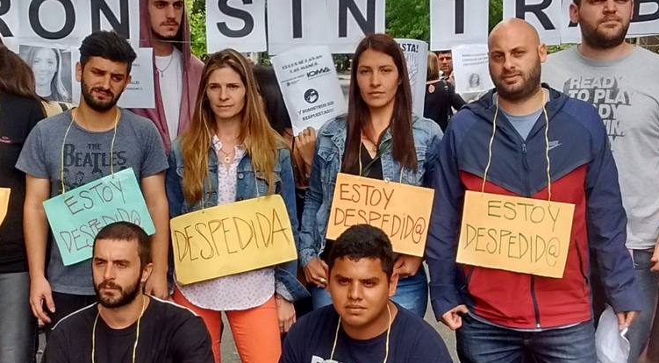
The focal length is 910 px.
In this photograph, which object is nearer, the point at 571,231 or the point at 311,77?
the point at 571,231

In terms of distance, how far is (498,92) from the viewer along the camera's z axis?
3.40 metres

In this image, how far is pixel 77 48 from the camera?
4.24 m

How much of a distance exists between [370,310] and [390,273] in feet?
0.51

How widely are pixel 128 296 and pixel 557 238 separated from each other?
4.99 feet

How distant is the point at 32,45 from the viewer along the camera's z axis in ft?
13.7

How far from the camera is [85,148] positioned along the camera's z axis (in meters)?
3.56

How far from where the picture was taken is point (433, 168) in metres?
3.62

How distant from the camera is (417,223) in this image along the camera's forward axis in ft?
11.5

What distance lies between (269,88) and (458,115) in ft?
4.17

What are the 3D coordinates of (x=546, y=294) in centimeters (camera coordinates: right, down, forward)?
(78, 41, 334)

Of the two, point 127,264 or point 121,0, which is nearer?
point 127,264

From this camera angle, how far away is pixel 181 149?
3.73 meters

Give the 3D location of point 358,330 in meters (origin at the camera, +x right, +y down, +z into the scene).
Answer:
(0.10, 0.50, 3.07)

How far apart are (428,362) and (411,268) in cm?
56

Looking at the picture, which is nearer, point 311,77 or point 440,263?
point 440,263

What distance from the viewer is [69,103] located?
459 cm

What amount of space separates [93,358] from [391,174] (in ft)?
4.34

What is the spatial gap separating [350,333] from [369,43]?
117cm

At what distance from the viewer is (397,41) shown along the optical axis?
401cm

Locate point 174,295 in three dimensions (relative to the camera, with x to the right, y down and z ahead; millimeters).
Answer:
(-657, 485, 3810)
